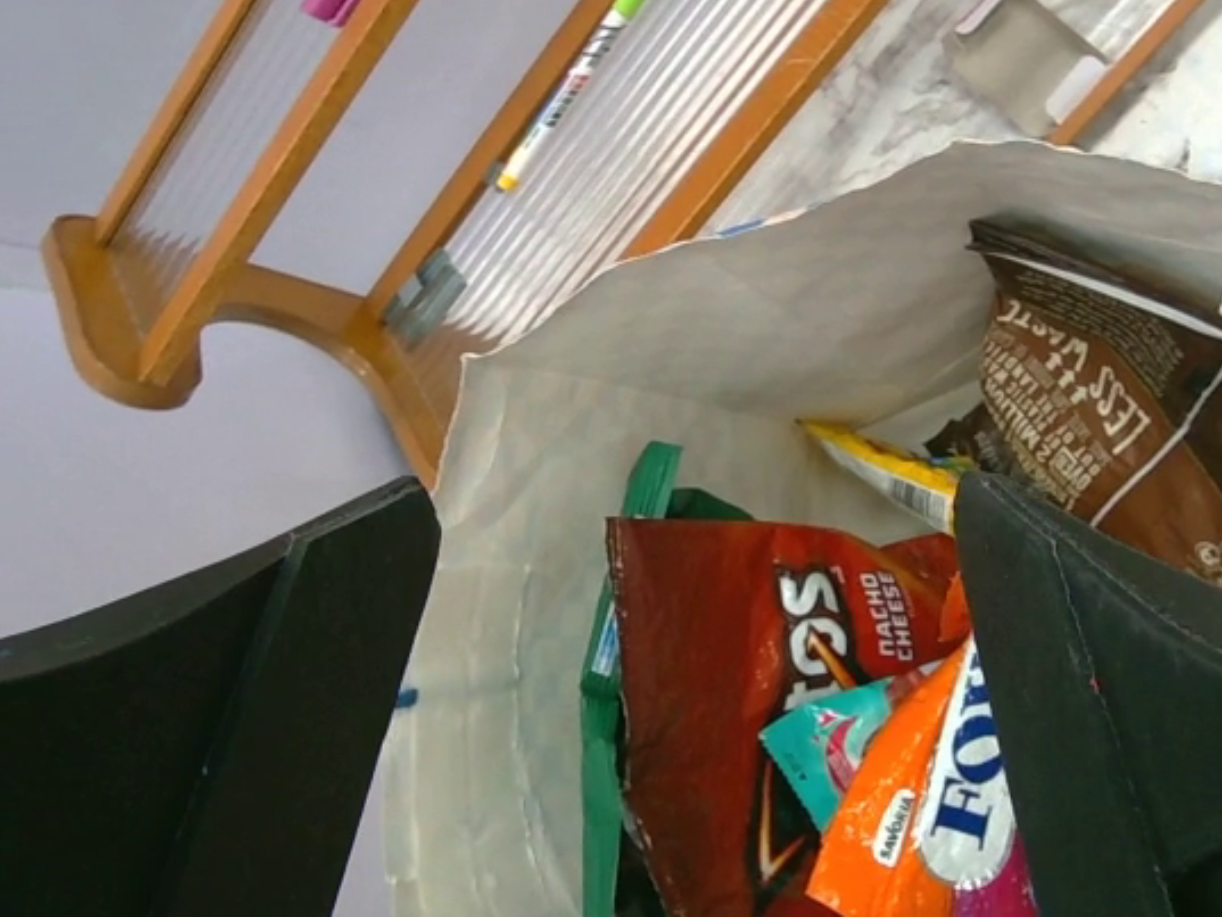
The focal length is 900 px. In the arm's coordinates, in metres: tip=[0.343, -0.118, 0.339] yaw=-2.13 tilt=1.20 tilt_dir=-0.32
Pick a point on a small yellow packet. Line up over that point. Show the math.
Small yellow packet: pixel (918, 483)
Spot straight below the gripper: (1084, 571)
Error right in the image ≈ -0.056 m
Error up in the image ≈ 0.038 m
Image right, in the arm's axes = (cos(yaw), sin(yaw)) = (cos(-2.13), sin(-2.13)) = (-0.531, -0.848)
Image up, in the arm's axes = (-sin(yaw), cos(yaw)) = (0.848, -0.531)
Move = error right × image right + error up × image up = -0.056 × (-0.531, -0.848) + 0.038 × (0.848, -0.531) = (0.062, 0.027) m
New position = tip + move = (0.343, -0.118) + (0.062, 0.027) = (0.405, -0.091) m
Distance to move = √(0.062² + 0.027²) = 0.068 m
Lined up before moving (within 0.02 m)? 0.068 ≥ 0.02, so no
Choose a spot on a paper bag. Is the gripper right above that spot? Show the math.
Paper bag: pixel (843, 312)
Spot straight below the gripper: (1084, 571)
Error right in the image ≈ -0.032 m
Error up in the image ≈ 0.078 m
Image right, in the arm's axes = (cos(yaw), sin(yaw)) = (cos(-2.13), sin(-2.13)) = (-0.531, -0.848)
Image up, in the arm's axes = (-sin(yaw), cos(yaw)) = (0.848, -0.531)
Move = error right × image right + error up × image up = -0.032 × (-0.531, -0.848) + 0.078 × (0.848, -0.531) = (0.083, -0.014) m
New position = tip + move = (0.343, -0.118) + (0.083, -0.014) = (0.426, -0.132) m
Distance to move = √(0.083² + (-0.014)²) = 0.084 m
Lined up (within 0.02 m)? 0.084 ≥ 0.02, so no
